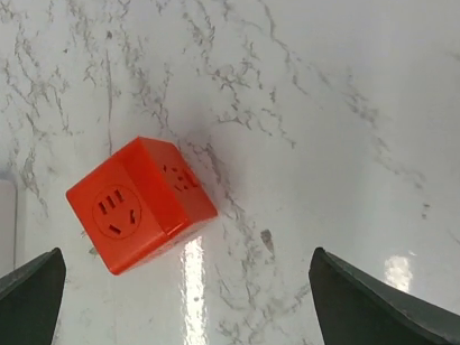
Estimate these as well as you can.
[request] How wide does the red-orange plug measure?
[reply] Just about 7.5 cm.
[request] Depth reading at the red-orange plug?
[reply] 24.3 cm from the camera.
